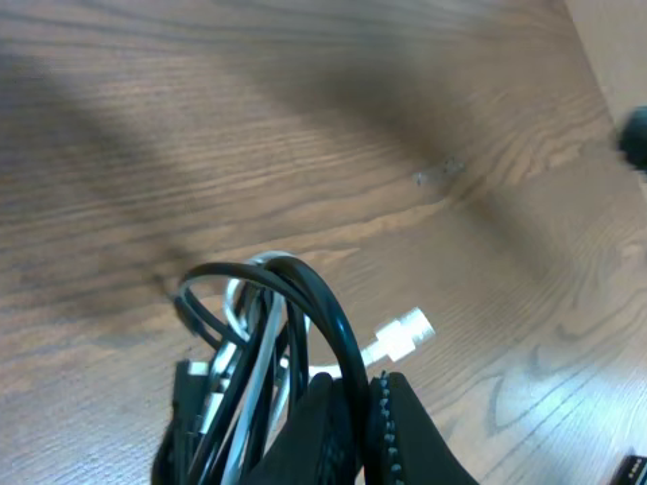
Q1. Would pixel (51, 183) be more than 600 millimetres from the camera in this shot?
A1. No

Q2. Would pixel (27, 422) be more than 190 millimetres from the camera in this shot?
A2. Yes

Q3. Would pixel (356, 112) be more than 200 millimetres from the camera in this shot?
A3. Yes

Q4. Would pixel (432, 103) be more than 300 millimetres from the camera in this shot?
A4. Yes

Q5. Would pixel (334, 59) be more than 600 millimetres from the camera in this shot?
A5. No

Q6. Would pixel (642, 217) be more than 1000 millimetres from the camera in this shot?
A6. No

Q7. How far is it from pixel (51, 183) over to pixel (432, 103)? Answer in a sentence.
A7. A straight line from pixel (51, 183) to pixel (432, 103) would be 371 millimetres long.

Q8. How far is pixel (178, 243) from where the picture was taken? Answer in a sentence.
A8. In camera coordinates, pixel (178, 243) has a depth of 307 millimetres.

